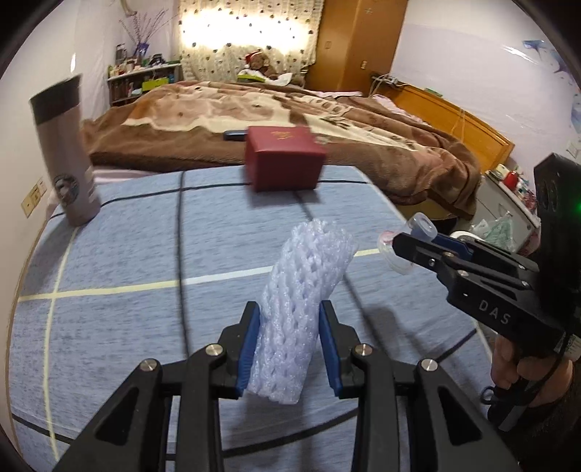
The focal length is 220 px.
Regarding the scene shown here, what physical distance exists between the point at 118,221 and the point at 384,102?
1.948 meters

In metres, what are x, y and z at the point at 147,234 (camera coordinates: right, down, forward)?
(-0.161, -0.019, 0.221)

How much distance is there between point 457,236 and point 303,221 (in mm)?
298

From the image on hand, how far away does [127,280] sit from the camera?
0.586 feet

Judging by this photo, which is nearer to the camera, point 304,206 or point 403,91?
point 304,206

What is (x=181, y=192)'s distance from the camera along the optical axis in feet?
0.914

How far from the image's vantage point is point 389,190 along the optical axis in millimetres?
653

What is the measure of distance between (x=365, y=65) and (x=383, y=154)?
1.645 metres

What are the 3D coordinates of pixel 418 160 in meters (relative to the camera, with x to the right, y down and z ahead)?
(0.508, -0.353, 0.710)

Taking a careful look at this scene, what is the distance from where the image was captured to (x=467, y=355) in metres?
0.176

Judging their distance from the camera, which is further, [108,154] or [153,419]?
[108,154]

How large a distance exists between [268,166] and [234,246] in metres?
0.117

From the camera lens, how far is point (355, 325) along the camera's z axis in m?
0.193

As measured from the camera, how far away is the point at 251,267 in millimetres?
218

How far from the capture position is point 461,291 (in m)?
0.089

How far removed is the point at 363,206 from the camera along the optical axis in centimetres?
32.3

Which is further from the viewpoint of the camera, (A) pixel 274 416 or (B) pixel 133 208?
(B) pixel 133 208
